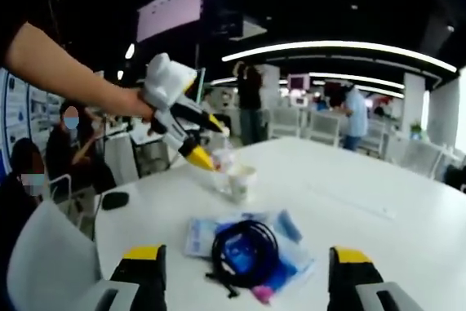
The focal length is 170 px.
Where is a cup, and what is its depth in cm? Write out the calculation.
Location: (239, 188)
Endpoints: (242, 165), (242, 202)
Size in the image = 202 - 165 = 37 px
True size ≈ 9.7 cm
Depth = focal length · true size / size in the image = 170 · 9.7 / 37 = 44.6 cm
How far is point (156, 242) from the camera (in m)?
0.300
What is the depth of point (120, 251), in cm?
25.8
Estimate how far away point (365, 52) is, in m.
2.840
